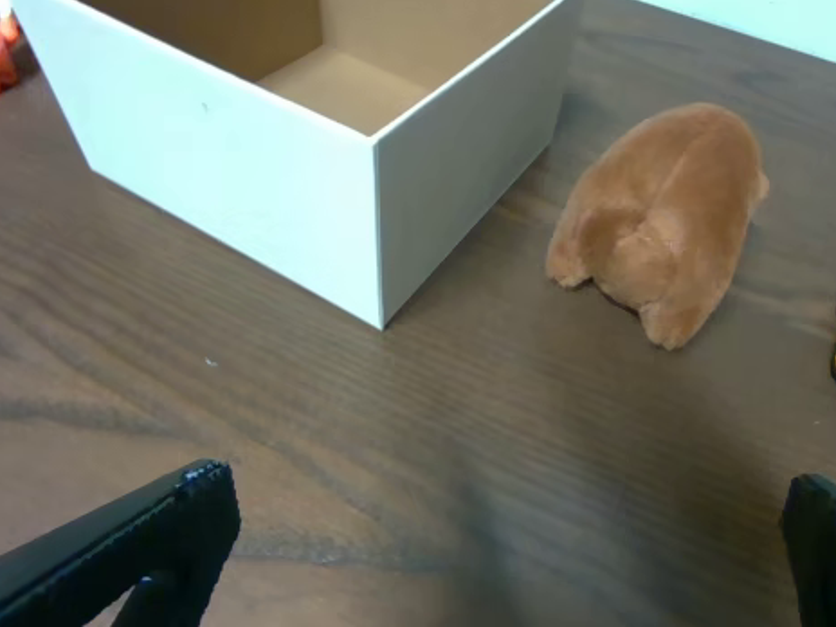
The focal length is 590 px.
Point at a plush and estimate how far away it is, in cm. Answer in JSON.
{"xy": [667, 195], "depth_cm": 24.3}
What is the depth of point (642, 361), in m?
0.275
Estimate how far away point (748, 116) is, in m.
0.436
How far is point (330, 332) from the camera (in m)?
0.262
